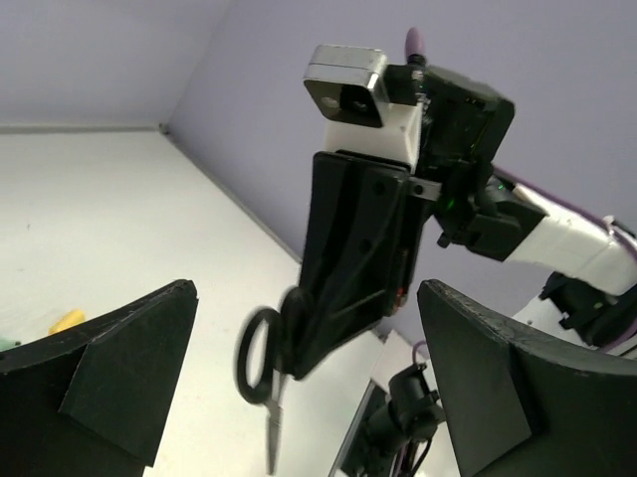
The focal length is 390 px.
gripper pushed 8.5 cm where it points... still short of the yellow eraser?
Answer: Yes
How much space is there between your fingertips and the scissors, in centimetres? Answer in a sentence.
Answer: Measured from the fingertips, the scissors is 4.8 cm away.
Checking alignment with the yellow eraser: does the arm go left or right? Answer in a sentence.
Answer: Compared with the jaws, the yellow eraser is off to the left.
